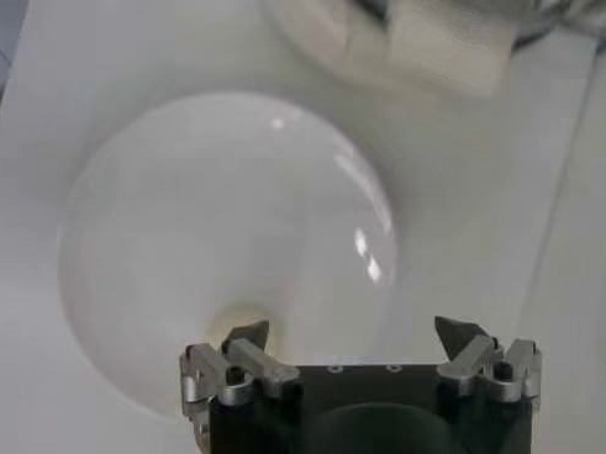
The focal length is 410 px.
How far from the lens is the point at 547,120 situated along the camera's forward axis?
0.477m

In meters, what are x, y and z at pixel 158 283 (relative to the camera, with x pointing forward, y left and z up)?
(0.391, 0.133, -0.052)

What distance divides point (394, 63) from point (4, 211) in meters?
0.340

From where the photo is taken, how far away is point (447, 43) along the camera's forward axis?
9.11 inches

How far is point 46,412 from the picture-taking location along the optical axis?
1.258 feet

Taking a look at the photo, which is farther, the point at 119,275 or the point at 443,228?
the point at 443,228

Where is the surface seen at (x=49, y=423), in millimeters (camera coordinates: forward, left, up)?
(385, 227, -178)

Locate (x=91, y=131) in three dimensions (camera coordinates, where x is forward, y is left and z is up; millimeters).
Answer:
(373, 183, 83)

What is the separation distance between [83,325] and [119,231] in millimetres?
86

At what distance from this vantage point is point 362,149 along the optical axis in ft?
1.408

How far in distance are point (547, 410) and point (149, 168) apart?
48.8cm

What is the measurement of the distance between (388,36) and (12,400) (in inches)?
16.73

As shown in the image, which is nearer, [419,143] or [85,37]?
[85,37]

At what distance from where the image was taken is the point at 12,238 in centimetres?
36.7

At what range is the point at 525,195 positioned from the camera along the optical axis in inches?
18.86

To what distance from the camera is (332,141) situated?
39.7 cm

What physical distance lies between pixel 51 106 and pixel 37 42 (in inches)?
2.04

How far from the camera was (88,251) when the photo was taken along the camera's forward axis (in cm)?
36.7

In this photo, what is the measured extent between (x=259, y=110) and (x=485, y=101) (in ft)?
0.866

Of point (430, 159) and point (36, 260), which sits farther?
point (430, 159)

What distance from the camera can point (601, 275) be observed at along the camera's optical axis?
1.356 ft
